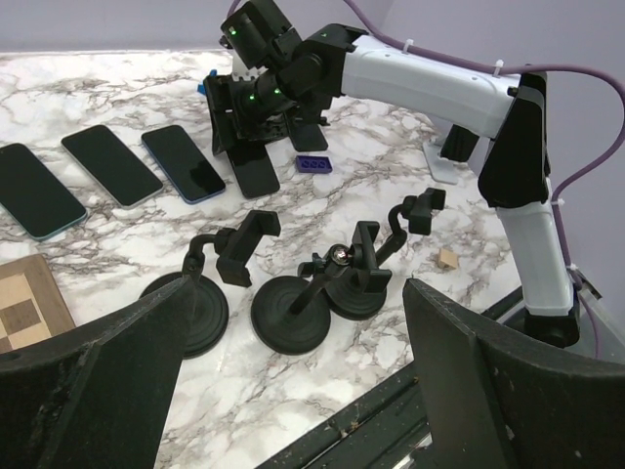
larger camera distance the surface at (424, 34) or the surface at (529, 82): surface at (424, 34)
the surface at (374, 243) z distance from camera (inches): 26
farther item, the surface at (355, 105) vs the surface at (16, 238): surface at (355, 105)
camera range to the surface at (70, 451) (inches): 3
